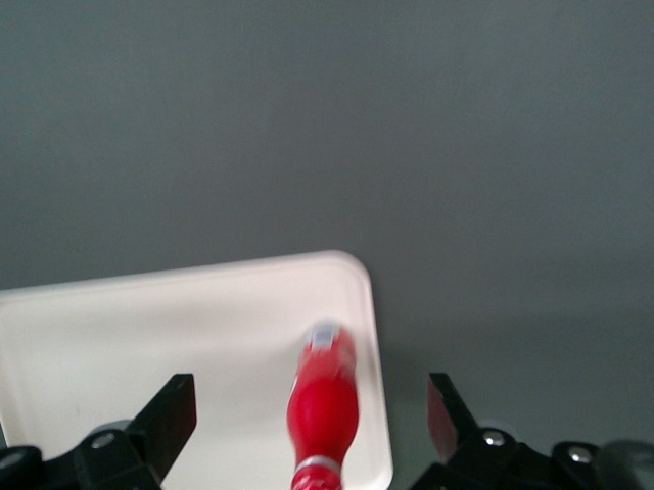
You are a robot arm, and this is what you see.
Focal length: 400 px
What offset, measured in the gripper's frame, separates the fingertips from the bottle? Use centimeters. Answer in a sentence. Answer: Using the gripper's own axes, the move from the fingertips to the bottle is 0.5 centimetres right, 6.2 centimetres down and 9.3 centimetres forward.
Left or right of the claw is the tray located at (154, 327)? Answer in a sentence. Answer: In the photo, the tray is found to the left of the gripper.
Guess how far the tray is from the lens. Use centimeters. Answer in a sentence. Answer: In this image, the depth of the tray is roughly 38.0 centimetres.
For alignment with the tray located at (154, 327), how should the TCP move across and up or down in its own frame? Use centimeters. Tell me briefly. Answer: Go 16.3 centimetres left and 5.4 centimetres down.
